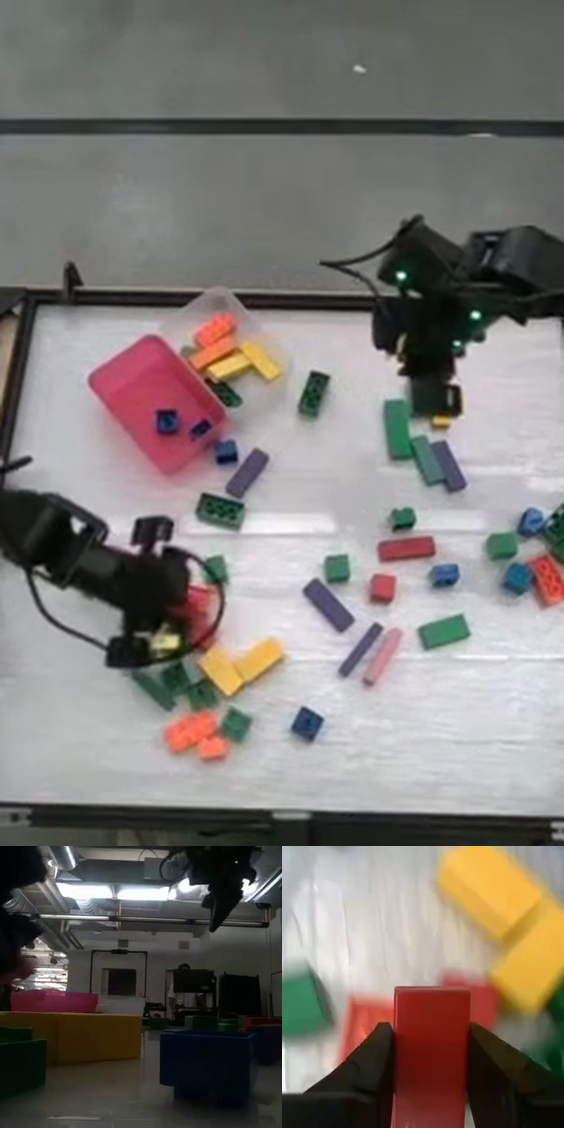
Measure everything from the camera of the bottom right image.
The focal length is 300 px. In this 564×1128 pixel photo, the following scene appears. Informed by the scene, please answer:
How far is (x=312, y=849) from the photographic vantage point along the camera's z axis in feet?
0.639

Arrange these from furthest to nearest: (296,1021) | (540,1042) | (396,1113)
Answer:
(540,1042), (296,1021), (396,1113)

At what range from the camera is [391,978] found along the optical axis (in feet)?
0.590

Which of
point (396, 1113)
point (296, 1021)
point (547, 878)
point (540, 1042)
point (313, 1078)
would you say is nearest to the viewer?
point (396, 1113)

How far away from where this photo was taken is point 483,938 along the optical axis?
19.5 centimetres

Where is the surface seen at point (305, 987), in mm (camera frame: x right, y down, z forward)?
(-58, 0, 141)

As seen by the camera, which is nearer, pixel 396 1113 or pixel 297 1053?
pixel 396 1113

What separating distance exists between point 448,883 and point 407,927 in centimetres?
3.7

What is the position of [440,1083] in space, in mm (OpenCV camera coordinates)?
(5, 28, 88)

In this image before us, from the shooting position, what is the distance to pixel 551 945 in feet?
0.532

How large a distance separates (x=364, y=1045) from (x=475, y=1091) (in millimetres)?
33

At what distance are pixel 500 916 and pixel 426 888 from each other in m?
0.056

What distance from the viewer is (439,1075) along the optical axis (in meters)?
0.088

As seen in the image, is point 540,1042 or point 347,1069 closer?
point 347,1069

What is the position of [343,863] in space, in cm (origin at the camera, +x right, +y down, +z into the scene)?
(-5.4, -8.4, 19.5)

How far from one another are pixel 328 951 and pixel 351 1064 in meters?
0.121

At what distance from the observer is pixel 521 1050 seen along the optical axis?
17.9 cm

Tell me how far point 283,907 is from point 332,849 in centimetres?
5.3

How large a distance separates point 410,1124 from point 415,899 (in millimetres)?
147

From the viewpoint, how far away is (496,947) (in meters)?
0.194

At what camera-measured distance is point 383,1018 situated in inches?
5.85

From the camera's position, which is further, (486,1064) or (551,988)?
(551,988)

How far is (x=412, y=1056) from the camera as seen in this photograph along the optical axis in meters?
0.087
